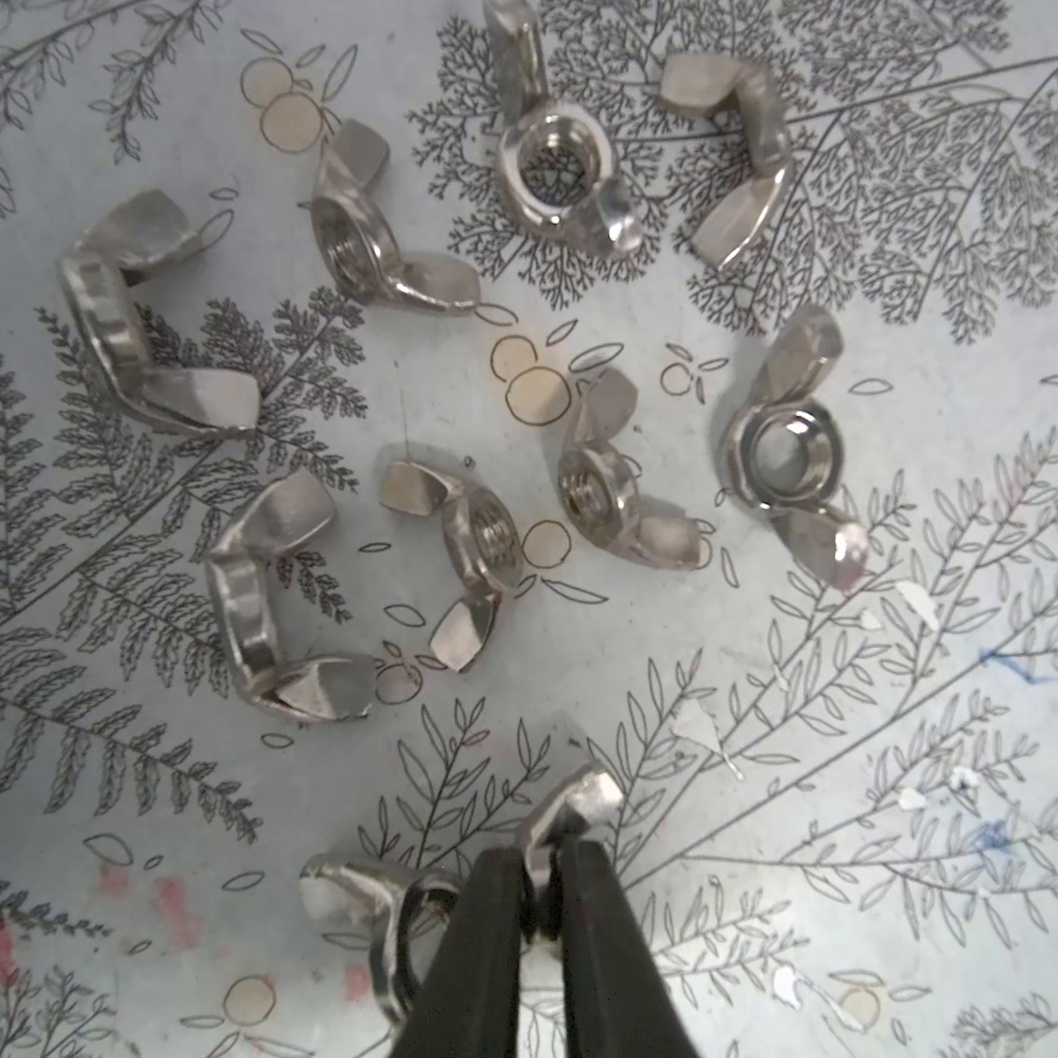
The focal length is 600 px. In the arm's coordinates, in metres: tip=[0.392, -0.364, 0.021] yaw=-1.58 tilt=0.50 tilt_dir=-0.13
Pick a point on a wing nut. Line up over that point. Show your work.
Wing nut: at (389, 907)
Spot straight below the gripper: (530, 869)
Error right in the picture ~ -0.021 m
Error up in the picture ~ -0.003 m
Picture right, in the arm's axes = (cos(yaw), sin(yaw)) = (cos(-1.58), sin(-1.58)) = (-0.009, -1.000)
Picture up, in the arm's axes = (-sin(yaw), cos(yaw)) = (1.000, -0.009)
Move = error right * picture right + error up * picture up = -0.021 * (-0.009, -1.000) + (-0.003) * (1.000, -0.009) = (-0.003, 0.021) m
Goal = tip + move = (0.392, -0.364) + (-0.003, 0.021) = (0.389, -0.343) m
Distance to move = sqrt((-0.003)**2 + 0.021**2) = 0.021 m
Lined up to begin with (within 0.02 m)? 0.021 >= 0.02, so no
